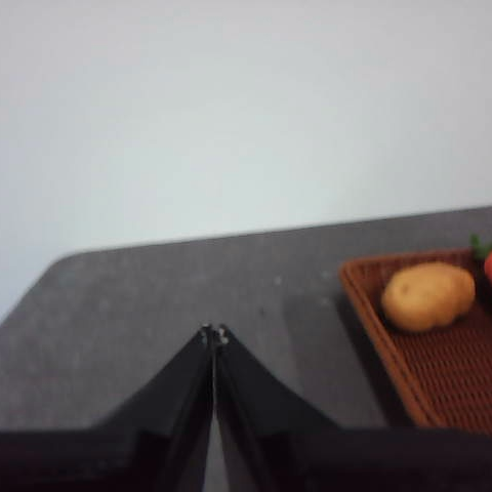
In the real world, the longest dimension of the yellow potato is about 88 mm.
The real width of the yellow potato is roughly 62 mm.
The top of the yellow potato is 62 mm above the table.
